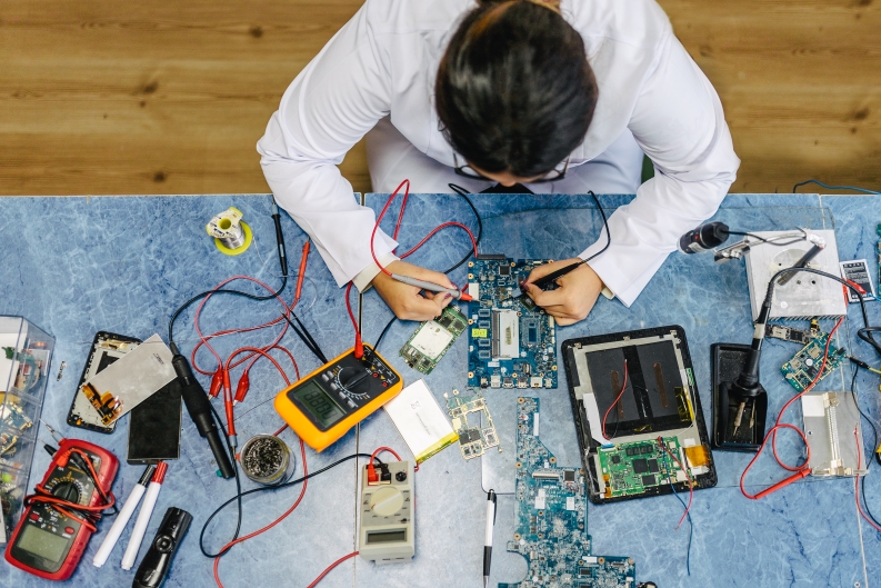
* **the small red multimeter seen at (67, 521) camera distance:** 101 centimeters
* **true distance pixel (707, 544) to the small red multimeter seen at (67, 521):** 85 centimeters
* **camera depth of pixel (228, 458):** 105 centimeters
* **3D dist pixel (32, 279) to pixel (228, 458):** 40 centimeters
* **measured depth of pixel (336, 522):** 105 centimeters
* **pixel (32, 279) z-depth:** 112 centimeters
